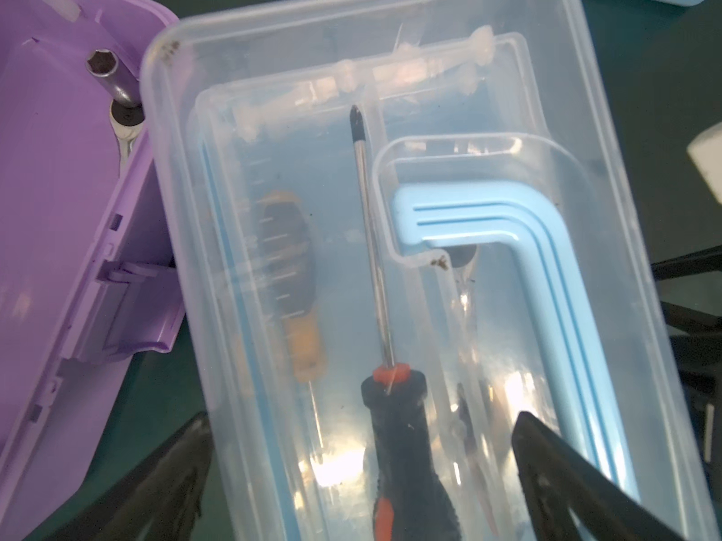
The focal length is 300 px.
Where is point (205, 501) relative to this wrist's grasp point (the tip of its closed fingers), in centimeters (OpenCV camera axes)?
(-10.1, 9.0, 10.1)

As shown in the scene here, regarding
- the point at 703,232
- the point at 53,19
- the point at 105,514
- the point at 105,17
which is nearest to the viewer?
the point at 105,514

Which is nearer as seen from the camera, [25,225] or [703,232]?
[25,225]

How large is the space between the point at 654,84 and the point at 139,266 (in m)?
0.37

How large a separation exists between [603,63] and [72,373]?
379mm

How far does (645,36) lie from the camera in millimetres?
230

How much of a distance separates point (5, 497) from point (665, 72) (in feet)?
1.51

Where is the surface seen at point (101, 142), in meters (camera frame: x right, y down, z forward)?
(-0.171, -0.079, 0.199)

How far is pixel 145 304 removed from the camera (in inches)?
6.66

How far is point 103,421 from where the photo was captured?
0.19 m

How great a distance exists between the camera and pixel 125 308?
0.501 feet

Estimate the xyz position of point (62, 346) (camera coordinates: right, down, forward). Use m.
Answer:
(-0.126, 0.030, 0.129)

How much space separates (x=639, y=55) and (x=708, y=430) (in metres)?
0.25

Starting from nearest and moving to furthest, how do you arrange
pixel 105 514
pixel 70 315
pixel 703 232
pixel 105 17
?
pixel 105 514, pixel 70 315, pixel 105 17, pixel 703 232

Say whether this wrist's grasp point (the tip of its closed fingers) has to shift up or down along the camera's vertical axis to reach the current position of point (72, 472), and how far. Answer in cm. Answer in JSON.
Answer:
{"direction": "down", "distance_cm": 5.9}

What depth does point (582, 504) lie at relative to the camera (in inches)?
2.69

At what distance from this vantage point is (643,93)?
228mm

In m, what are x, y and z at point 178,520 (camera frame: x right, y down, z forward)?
(-0.048, 0.062, 0.082)

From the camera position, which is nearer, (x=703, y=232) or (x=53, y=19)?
(x=53, y=19)

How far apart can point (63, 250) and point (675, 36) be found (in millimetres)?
470

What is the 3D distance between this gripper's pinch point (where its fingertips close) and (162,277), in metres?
0.15

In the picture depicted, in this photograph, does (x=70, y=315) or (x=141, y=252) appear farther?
(x=141, y=252)

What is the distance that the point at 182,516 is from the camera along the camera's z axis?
8.2cm

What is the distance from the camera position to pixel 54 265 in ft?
0.64

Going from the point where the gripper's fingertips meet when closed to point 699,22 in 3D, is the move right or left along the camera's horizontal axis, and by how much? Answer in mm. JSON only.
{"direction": "right", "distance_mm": 270}

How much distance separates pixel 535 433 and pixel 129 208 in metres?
0.17

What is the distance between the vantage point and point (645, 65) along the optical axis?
22.9 cm
